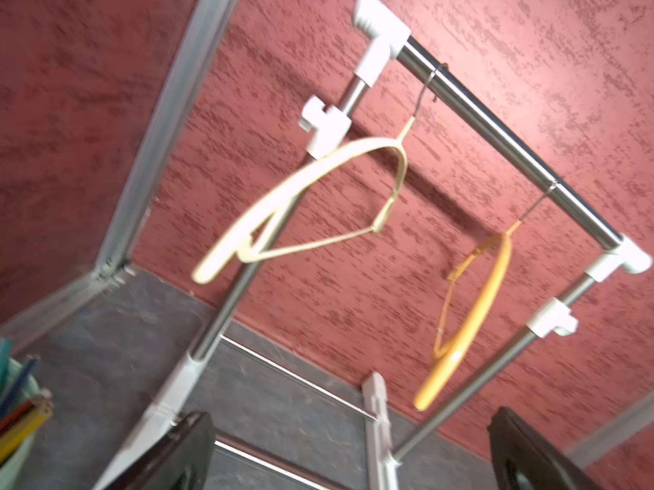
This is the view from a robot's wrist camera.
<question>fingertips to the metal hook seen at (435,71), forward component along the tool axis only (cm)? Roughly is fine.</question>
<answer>27 centimeters.</answer>
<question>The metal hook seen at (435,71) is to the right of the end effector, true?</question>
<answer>Yes.</answer>
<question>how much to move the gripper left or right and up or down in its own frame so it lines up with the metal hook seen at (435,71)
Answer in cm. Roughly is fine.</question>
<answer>Right by 8 centimeters, up by 11 centimeters.</answer>
